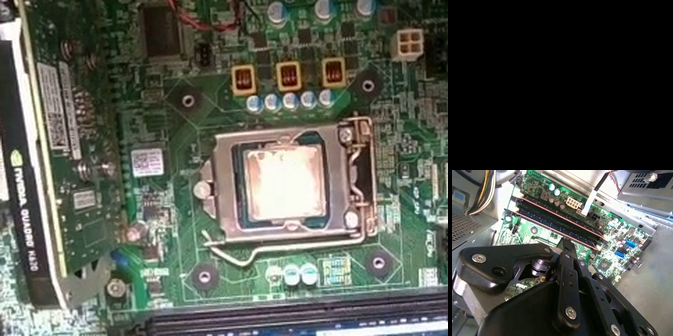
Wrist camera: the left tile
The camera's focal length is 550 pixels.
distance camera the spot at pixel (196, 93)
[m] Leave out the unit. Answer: 0.235
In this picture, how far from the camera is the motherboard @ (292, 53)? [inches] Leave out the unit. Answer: 9.1
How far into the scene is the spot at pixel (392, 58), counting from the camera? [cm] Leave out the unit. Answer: 22.5
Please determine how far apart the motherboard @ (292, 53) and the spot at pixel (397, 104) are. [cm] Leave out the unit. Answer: 4.8
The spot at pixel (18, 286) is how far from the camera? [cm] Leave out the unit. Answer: 24.2
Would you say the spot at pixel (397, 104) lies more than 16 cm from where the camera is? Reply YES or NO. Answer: YES
